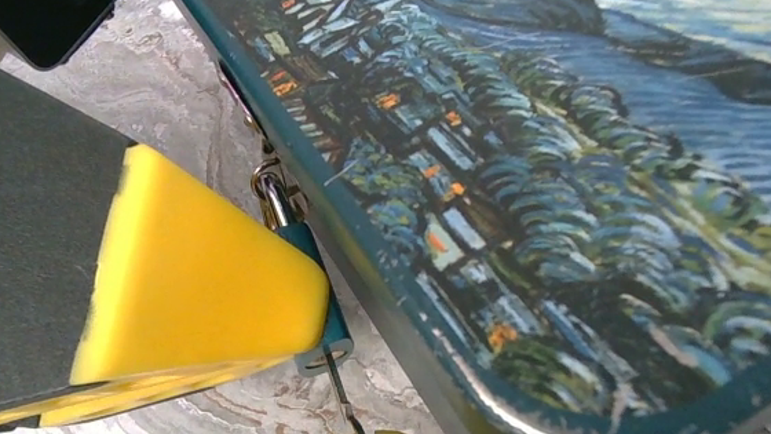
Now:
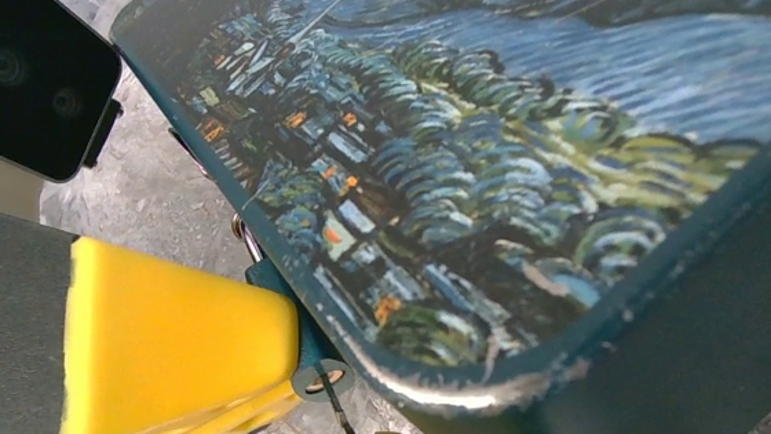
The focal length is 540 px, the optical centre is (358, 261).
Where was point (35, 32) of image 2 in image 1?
moved
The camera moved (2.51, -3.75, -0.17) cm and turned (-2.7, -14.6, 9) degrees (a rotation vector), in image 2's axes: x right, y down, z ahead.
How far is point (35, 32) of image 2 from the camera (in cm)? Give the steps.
In image 1: it moved, so can't triangulate
Depth ≈ 13.3 cm
